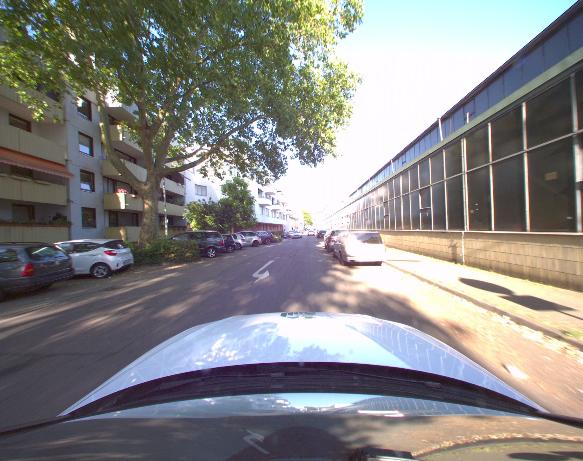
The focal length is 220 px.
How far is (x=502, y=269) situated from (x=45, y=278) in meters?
12.5

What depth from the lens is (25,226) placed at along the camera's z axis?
1255 cm

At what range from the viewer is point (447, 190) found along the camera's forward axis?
8.29m

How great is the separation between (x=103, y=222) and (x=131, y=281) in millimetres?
14487

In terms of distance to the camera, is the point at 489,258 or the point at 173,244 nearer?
the point at 489,258

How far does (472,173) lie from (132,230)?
23.1 metres

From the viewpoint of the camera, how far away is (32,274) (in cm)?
580

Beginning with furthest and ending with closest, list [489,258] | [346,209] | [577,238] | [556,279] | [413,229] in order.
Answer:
[346,209], [413,229], [489,258], [556,279], [577,238]

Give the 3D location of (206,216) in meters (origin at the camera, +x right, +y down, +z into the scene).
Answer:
(-9.76, -1.39, 23.90)

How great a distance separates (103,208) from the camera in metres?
17.9

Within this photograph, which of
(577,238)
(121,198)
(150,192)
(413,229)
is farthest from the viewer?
(121,198)

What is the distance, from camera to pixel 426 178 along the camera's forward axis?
9615mm

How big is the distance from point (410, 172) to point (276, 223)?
43751 millimetres

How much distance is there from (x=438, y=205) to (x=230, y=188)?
2658 centimetres

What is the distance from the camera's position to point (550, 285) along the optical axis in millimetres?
4618

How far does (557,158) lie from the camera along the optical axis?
4.52 metres

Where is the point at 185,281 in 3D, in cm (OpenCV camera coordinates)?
(-355, 167, 704)

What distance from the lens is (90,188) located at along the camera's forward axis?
16990 mm

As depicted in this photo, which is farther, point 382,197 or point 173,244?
point 382,197

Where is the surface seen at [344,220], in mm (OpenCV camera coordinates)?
(7266, -1216, 32204)

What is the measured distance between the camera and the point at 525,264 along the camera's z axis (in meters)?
5.21

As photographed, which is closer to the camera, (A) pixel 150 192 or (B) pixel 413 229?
(B) pixel 413 229

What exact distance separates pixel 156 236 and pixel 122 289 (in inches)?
244
